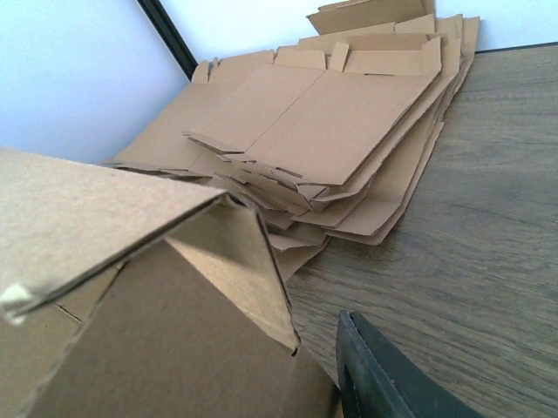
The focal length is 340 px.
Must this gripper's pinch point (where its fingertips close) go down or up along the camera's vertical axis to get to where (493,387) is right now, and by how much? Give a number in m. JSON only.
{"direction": "down", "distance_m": 0.082}

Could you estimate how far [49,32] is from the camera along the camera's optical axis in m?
0.595

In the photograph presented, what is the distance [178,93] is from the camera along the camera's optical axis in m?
0.813

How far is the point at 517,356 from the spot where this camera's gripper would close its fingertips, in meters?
0.213

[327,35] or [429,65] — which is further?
[327,35]

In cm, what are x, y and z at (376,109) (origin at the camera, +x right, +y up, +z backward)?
(12.3, 12.4, -42.3)

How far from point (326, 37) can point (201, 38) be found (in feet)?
1.037

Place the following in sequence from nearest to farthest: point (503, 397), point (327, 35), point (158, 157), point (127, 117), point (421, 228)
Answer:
point (503, 397)
point (421, 228)
point (327, 35)
point (158, 157)
point (127, 117)

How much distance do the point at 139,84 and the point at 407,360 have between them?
80.5 cm

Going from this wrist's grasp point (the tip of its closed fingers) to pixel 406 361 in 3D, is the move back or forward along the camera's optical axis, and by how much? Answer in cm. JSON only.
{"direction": "back", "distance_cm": 3.0}

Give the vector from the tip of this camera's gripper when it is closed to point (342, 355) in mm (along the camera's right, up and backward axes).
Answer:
(16, -4, 6)

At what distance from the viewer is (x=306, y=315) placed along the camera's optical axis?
1.004ft

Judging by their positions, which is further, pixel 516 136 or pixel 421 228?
pixel 516 136

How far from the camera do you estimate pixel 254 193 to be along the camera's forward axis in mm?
414

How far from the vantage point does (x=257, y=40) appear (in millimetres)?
664

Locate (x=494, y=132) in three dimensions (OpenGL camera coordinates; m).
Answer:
(0.227, 0.080, -0.352)

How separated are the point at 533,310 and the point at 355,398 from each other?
0.223 meters

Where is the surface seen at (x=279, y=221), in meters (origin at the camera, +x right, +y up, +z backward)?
(0.002, -0.014, -0.369)

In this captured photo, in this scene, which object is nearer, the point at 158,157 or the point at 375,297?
the point at 375,297

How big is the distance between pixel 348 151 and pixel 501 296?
0.212 meters

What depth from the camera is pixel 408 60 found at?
440 millimetres

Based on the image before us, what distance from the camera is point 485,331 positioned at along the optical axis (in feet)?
0.788

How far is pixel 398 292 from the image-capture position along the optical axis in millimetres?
285

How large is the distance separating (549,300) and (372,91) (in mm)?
315

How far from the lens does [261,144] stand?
1.579 ft

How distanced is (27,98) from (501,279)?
73.2 centimetres

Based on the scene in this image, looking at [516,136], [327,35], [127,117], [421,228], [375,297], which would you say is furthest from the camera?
[127,117]
